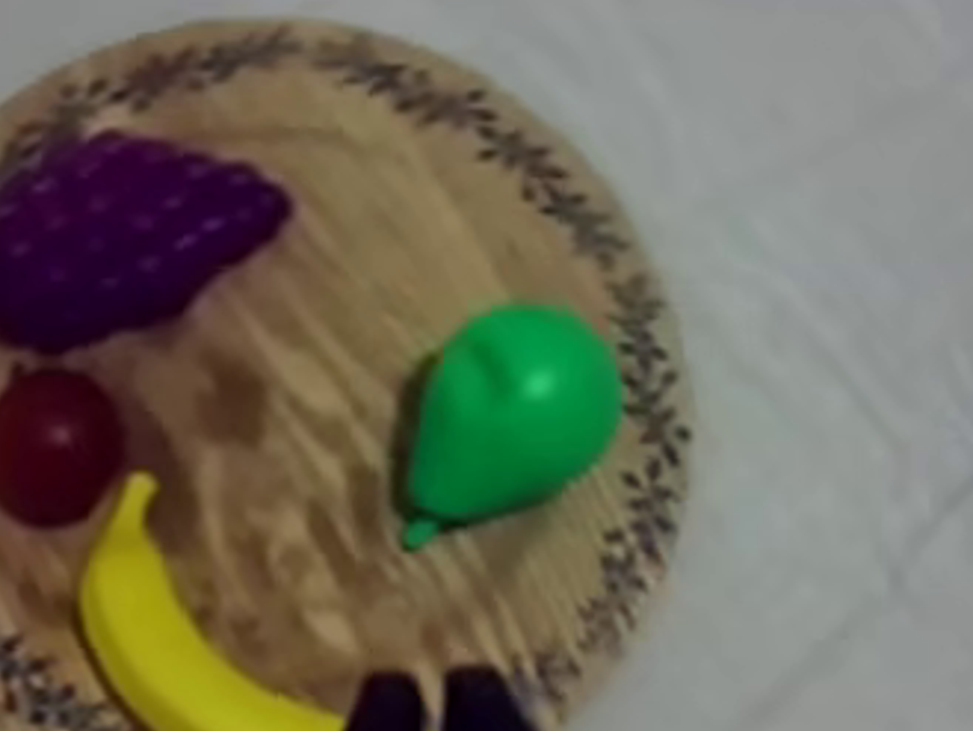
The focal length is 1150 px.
Prompt: Turn the image a quarter turn counterclockwise. Which of the banana or the pear would then be further left?
Options: the banana | the pear
Response: the pear

Prompt: To push the pear toward the banana, should I put my hand on the left or right side of the pear, as seen from the camera?
Options: left | right
Response: right

Prompt: Which piece, right or left, would the pear land in if the picture were sliced top to bottom at a point between the pear and the banana?
Options: right | left
Response: right

Prompt: Taking image rows numbered from the bottom, is the row of the pear minus the row of the banana positive or negative?
Options: positive | negative
Response: positive

